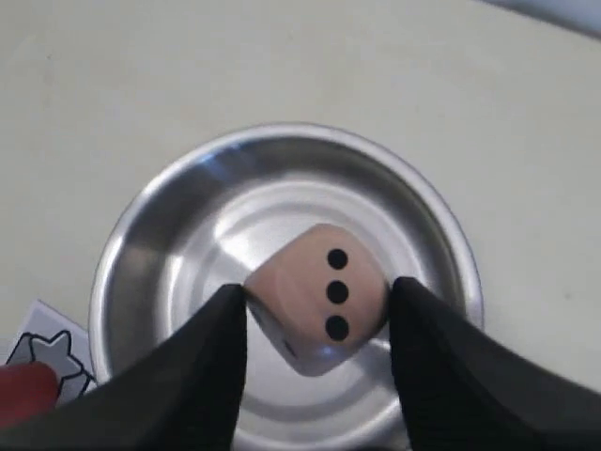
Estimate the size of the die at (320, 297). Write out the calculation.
Actual size ~ 3.0 cm
Edges: (283, 248), (358, 348)
Size in pixels = sqrt((358 - 283)**2 + (348 - 248)**2) = 125 px
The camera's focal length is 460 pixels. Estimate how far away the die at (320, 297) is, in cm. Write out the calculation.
Depth = focal length * actual size / size in pixels = 460 * 3.0 / 125 = 11.0 cm
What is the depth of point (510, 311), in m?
0.228
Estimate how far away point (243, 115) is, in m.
0.282
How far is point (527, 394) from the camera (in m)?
0.064
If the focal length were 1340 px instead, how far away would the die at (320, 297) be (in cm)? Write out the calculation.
Depth = focal length * actual size / size in pixels = 1340 * 3.0 / 125 = 32.2 cm
